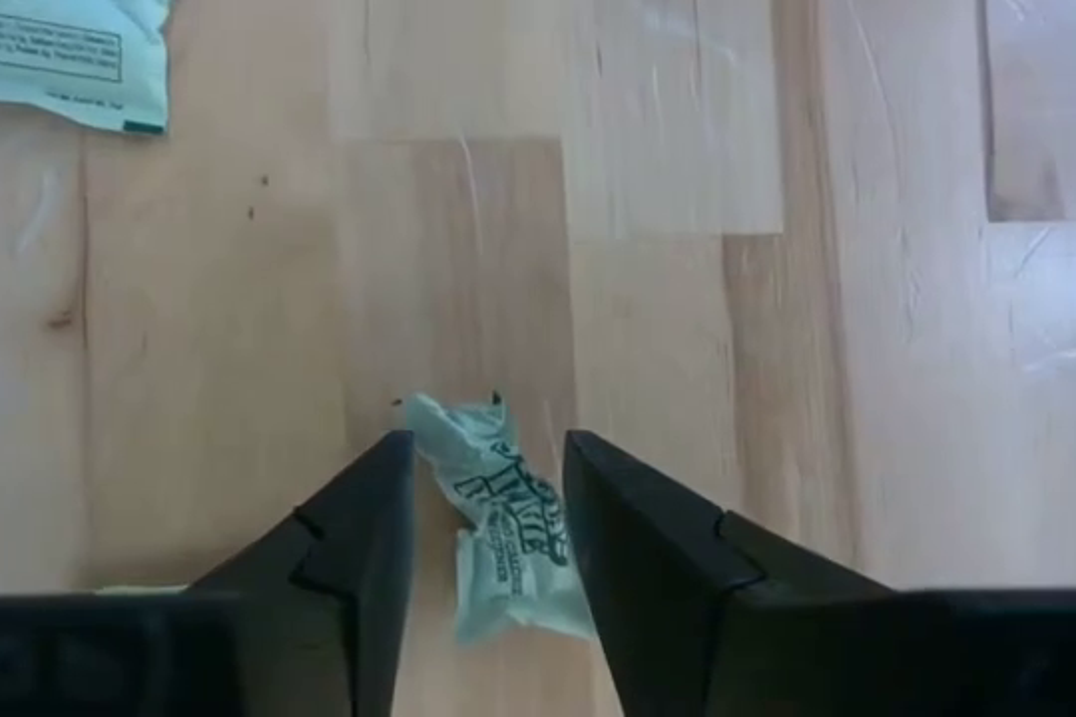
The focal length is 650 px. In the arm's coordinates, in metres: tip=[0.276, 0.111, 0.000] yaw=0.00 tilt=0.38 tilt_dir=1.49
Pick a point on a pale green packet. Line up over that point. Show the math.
Pale green packet: at (62, 56)
Spot straight below the gripper: (506, 465)
Error right in the image ≈ -0.075 m
Error up in the image ≈ 0.069 m
Image right, in the arm's axes = (cos(yaw), sin(yaw)) = (cos(0.00), sin(0.00)) = (1.000, 0.000)
Image up, in the arm's axes = (-sin(yaw), cos(yaw)) = (0.000, 1.000)
Move = error right × image right + error up × image up = -0.075 × (1.000, 0.000) + 0.069 × (0.000, 1.000) = (-0.075, 0.069) m
New position = tip + move = (0.276, 0.111) + (-0.075, 0.069) = (0.201, 0.180) m
Distance to move = √((-0.075)² + 0.069²) = 0.102 m
Already lined up (within 0.02 m)? 0.102 ≥ 0.02, so no
